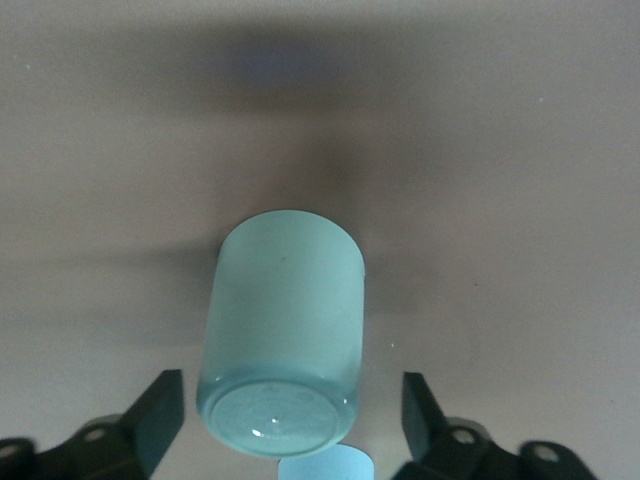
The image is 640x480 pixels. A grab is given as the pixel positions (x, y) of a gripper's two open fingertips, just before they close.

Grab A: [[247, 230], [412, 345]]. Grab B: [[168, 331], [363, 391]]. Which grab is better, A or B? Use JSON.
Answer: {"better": "B", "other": "slips"}

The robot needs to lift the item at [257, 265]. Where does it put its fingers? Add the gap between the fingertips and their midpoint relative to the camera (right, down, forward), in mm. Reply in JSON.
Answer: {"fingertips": [[180, 330], [386, 349]], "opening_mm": 83, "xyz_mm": [-15, 40, 155]}

